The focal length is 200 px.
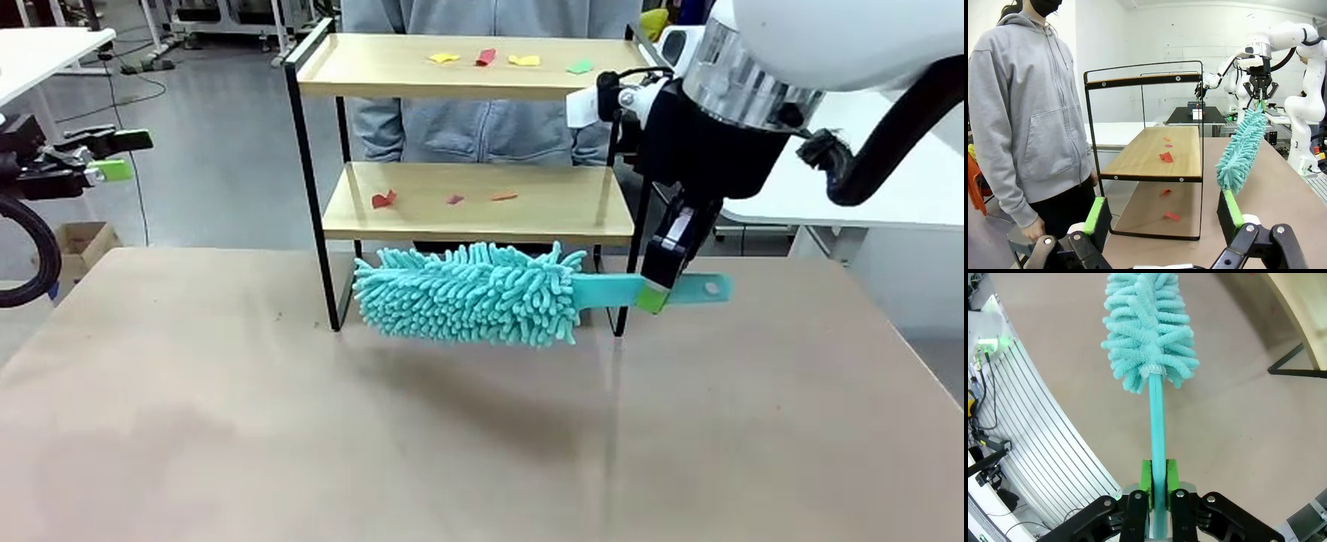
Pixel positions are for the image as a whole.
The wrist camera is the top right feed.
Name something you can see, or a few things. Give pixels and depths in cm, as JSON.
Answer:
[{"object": "duster", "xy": [1243, 151], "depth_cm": 43.8}, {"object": "shelf", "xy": [1153, 159], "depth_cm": 44.7}]

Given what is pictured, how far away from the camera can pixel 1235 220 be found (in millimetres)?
100

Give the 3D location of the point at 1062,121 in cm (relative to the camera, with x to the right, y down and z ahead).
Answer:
(-26.3, -4.8, 58.4)

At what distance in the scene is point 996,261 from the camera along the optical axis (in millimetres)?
1064

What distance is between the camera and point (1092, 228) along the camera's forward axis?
0.348ft

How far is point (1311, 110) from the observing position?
2.374 feet

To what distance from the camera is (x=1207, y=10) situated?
302.0 centimetres

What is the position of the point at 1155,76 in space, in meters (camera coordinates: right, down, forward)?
(0.012, -0.099, 0.319)

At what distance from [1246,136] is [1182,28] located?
3.350 m

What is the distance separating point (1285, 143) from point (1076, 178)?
384.5 cm

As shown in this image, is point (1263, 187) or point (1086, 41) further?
point (1086, 41)

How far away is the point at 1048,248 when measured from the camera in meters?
0.081

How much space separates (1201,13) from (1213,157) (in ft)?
10.685

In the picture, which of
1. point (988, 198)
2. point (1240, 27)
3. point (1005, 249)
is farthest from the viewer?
point (1240, 27)

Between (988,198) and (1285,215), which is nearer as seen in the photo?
(1285,215)

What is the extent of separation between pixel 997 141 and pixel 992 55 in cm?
21.6

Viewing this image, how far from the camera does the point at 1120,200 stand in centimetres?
202.8

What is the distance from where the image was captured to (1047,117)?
53.5 cm
